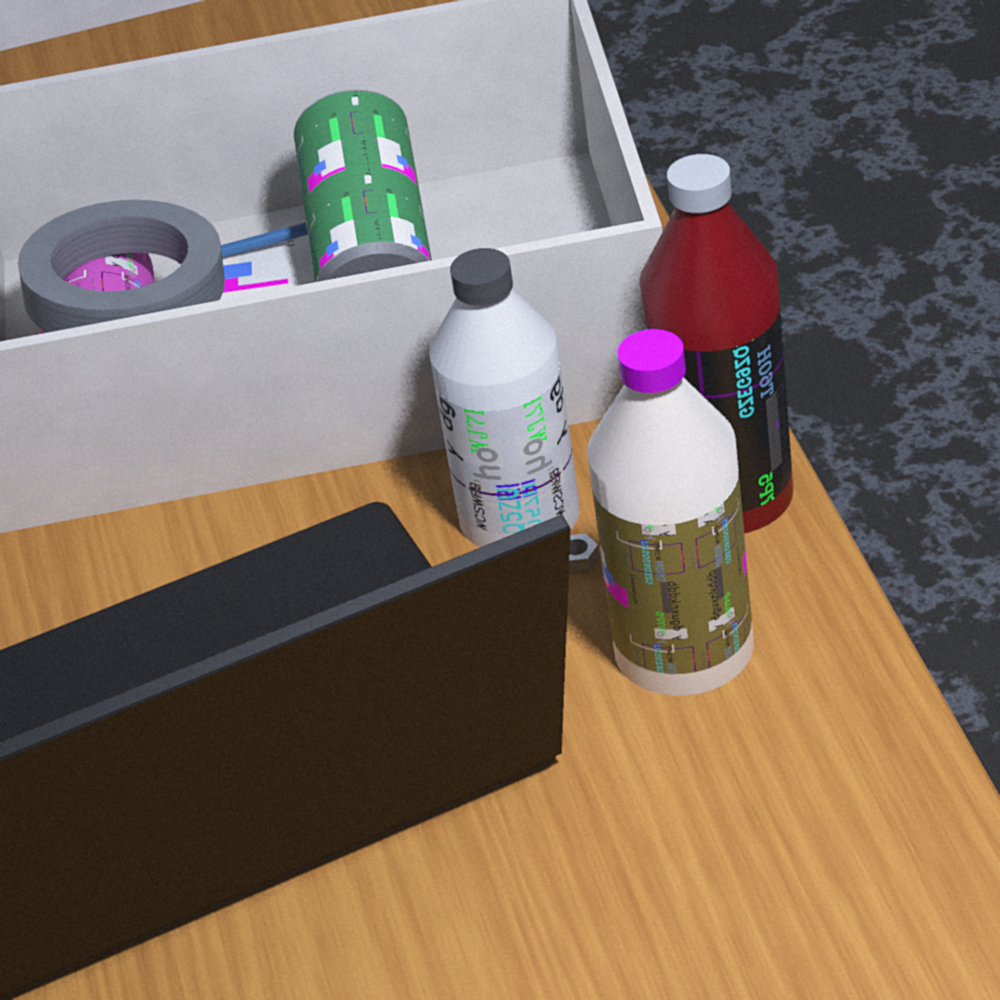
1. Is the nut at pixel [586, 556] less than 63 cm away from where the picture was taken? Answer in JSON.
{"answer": false}
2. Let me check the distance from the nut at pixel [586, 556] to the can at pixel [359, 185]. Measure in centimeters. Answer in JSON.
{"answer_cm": 26}
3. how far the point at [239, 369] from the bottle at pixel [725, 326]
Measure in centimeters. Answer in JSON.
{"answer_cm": 27}
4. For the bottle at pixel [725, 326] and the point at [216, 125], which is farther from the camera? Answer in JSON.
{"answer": "point at [216, 125]"}
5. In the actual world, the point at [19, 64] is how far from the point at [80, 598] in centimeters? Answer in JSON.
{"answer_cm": 55}
